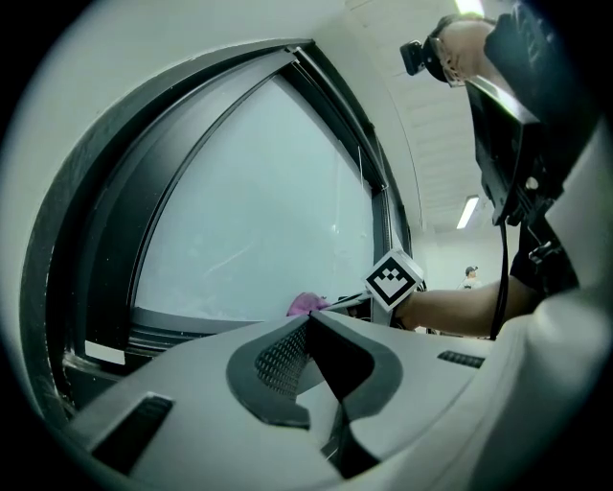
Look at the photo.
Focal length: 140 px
Measured from the camera, the closer of the cloth at (x=306, y=304) and the spot at (x=274, y=328) is the spot at (x=274, y=328).
Measured from the camera, the closer of the spot at (x=342, y=278) and the spot at (x=416, y=284) is the spot at (x=416, y=284).
Measured from the camera, the closer of the spot at (x=178, y=285) and the spot at (x=271, y=199) is the spot at (x=178, y=285).
Measured from the camera, the closer of the spot at (x=275, y=121) and the spot at (x=391, y=190) is the spot at (x=275, y=121).
Straight-line distance, the spot at (x=342, y=278) to the cloth at (x=306, y=304): 20.6 cm.
